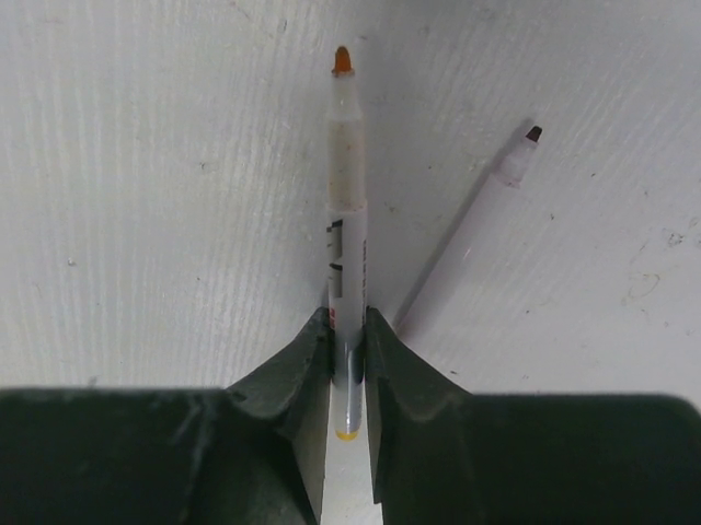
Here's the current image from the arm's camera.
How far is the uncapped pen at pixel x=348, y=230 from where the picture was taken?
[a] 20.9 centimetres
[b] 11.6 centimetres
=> b
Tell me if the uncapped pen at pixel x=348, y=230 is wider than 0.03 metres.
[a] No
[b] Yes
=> a
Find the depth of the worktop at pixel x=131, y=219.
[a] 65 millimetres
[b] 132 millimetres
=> b
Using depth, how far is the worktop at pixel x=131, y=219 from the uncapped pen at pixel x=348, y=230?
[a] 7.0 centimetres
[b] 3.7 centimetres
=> a
